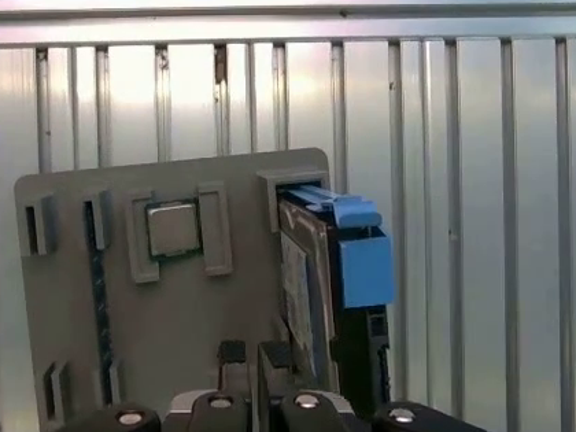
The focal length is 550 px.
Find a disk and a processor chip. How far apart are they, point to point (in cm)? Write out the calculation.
Disk: pixel (313, 270), depth ~ 24.0 cm
Processor chip: pixel (173, 226), depth ~ 35.0 cm
Gap across the image ~ 7.1 cm
Depth gap = 35.0 - 24.0 = 11.0 cm
Distance = sqrt(gap across the image**2 + depth gap**2) = sqrt(7.1**2 + 11.0**2) = 13.1 cm
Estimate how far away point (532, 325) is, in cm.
37.8
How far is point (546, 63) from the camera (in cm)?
37.8
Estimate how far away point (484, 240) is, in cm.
37.7
